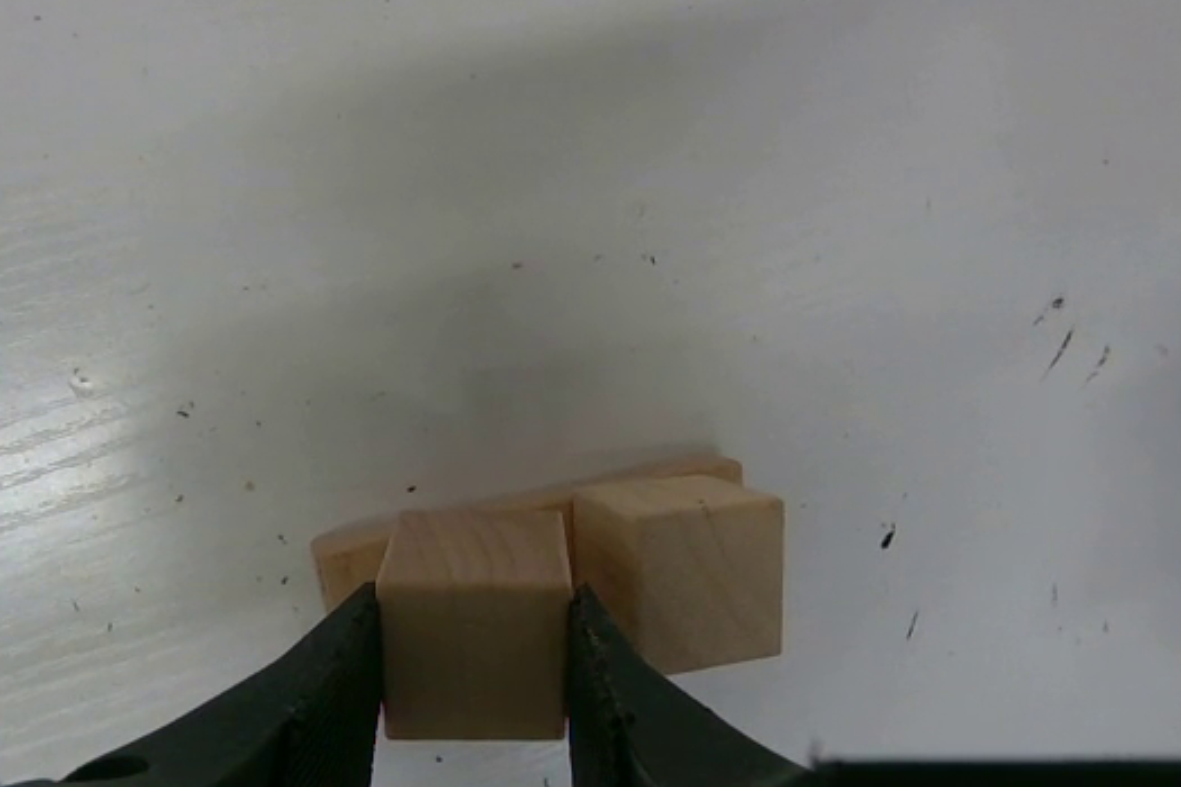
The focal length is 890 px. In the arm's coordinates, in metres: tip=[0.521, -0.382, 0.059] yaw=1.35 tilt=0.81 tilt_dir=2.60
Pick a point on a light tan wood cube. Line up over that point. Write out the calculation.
Light tan wood cube: at (475, 619)
Where the gripper would land: (472, 599)
Offset right in the picture ≈ -0.004 m
Offset up in the picture ≈ 0.001 m
Picture right, in the arm's axes = (cos(yaw), sin(yaw)) = (cos(1.35), sin(1.35)) = (0.219, 0.976)
Picture up, in the arm's axes = (-sin(yaw), cos(yaw)) = (-0.976, 0.219)
Move = offset right × picture right + offset up × picture up = -0.004 × (0.219, 0.976) + 0.001 × (-0.976, 0.219) = (-0.002, -0.004) m
Goal = tip + move = (0.521, -0.382) + (-0.002, -0.004) = (0.519, -0.386) m
Length of the move = √((-0.002)² + (-0.004)²) = 0.004 m
Already lined up (within 0.02 m)? 0.004 < 0.02, so yes
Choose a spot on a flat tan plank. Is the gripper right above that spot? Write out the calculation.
Flat tan plank: at (354, 556)
Where the gripper would land: (472, 599)
Offset right in the picture ≈ -0.016 m
Offset up in the picture ≈ 0.005 m
Picture right, in the arm's axes = (cos(yaw), sin(yaw)) = (cos(1.35), sin(1.35)) = (0.219, 0.976)
Picture up, in the arm's axes = (-sin(yaw), cos(yaw)) = (-0.976, 0.219)
Move = offset right × picture right + offset up × picture up = -0.016 × (0.219, 0.976) + 0.005 × (-0.976, 0.219) = (-0.008, -0.015) m
Goal = tip + move = (0.521, -0.382) + (-0.008, -0.015) = (0.513, -0.397) m
Length of the move = √((-0.008)² + (-0.015)²) = 0.017 m
Lined up (within 0.02 m)? 0.017 < 0.02, so yes
